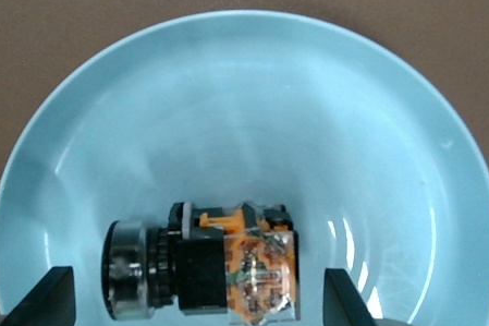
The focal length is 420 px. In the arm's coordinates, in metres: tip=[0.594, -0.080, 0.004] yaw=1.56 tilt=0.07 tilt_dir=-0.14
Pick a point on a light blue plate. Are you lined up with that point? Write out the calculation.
Light blue plate: at (223, 108)
Going straight down, the gripper lands at: (199, 291)
Gap right in the picture ≈ 0.011 m
Gap up in the picture ≈ 0.071 m
Picture right, in the arm's axes = (cos(yaw), sin(yaw)) = (cos(1.56), sin(1.56)) = (0.011, 1.000)
Picture up, in the arm's axes = (-sin(yaw), cos(yaw)) = (-1.000, 0.011)
Move = gap right × picture right + gap up × picture up = 0.011 × (0.011, 1.000) + 0.071 × (-1.000, 0.011) = (-0.071, 0.012) m
Goal = tip + move = (0.594, -0.080) + (-0.071, 0.012) = (0.523, -0.068) m
Length of the move = √((-0.071)² + 0.012²) = 0.072 m
Lined up (within 0.02 m)? 0.072 ≥ 0.02, so no
